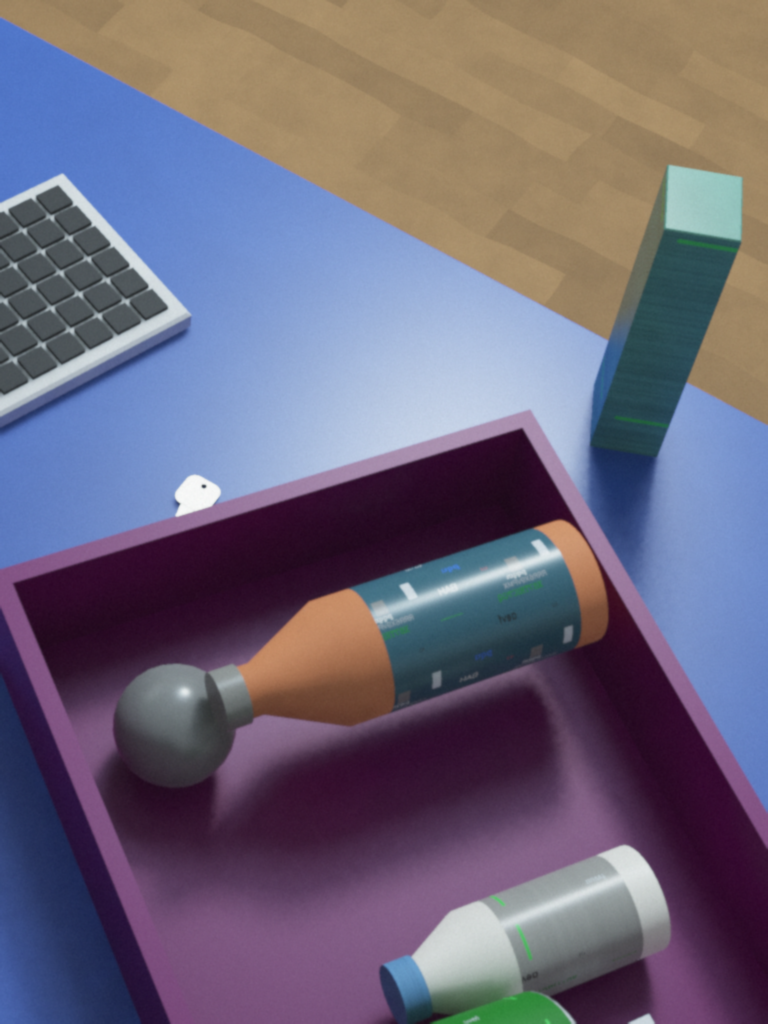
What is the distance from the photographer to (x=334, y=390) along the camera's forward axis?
3.970 ft

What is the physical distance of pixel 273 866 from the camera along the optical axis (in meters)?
1.037

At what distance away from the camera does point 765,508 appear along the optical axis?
120.0 cm

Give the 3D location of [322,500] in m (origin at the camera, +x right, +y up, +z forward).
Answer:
(-0.032, 0.006, 1.089)

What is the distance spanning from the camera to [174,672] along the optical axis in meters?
1.027

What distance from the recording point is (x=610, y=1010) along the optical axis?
1.017 meters

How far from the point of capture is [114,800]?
1.047 m

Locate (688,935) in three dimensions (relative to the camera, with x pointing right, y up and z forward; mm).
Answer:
(150, -209, 1044)

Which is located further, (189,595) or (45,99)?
(45,99)

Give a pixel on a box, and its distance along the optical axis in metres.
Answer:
[666, 308], 1.105 metres

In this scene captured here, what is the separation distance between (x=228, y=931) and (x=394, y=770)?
12.2 centimetres

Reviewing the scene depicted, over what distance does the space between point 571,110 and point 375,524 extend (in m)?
1.422

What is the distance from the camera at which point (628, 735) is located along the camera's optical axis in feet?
3.619

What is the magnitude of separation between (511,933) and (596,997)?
74 millimetres

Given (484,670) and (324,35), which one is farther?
(324,35)

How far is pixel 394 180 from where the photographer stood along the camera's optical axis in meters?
2.361

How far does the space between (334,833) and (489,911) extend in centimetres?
10.3
